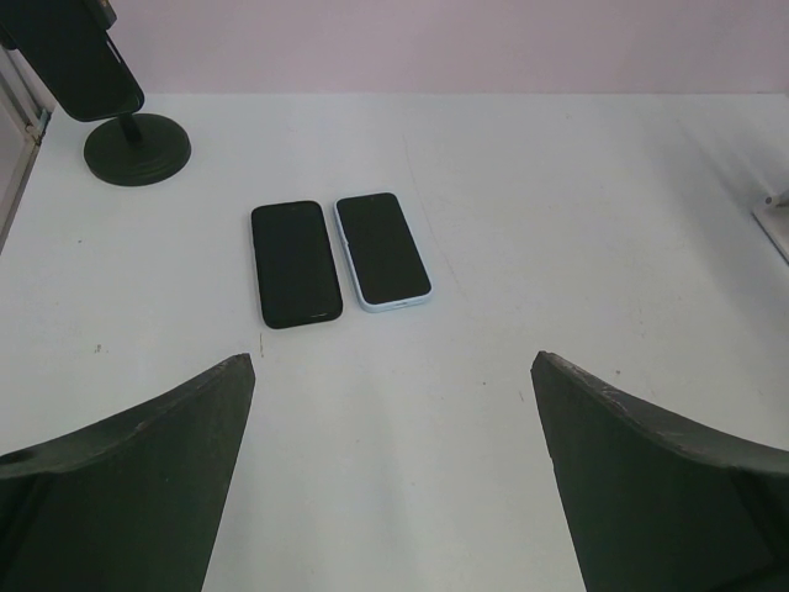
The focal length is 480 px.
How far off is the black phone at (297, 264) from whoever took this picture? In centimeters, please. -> Around 47.8 cm
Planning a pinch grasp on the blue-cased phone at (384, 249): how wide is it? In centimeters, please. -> Around 7.3 cm
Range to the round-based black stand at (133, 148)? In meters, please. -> Around 0.534 m
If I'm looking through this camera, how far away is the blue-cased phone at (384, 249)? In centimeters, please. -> Around 50.0 cm
